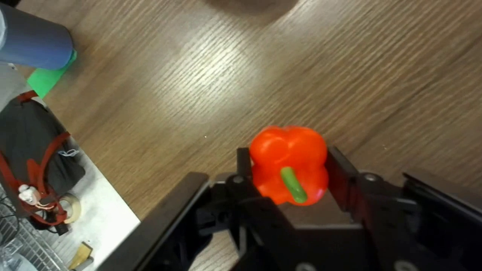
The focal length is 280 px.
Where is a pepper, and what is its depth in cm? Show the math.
Position in the image: (288, 151)
Opposite edges: (289, 126), (289, 201)
Span in pixels = 201 - 126 = 75 px
True span ≈ 4.4 cm
Depth = focal length * true span / span in pixels = 280 * 4.4 / 75 = 16.4 cm
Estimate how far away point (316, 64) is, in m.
0.211
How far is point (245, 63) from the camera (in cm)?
22.2
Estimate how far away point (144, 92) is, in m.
0.242
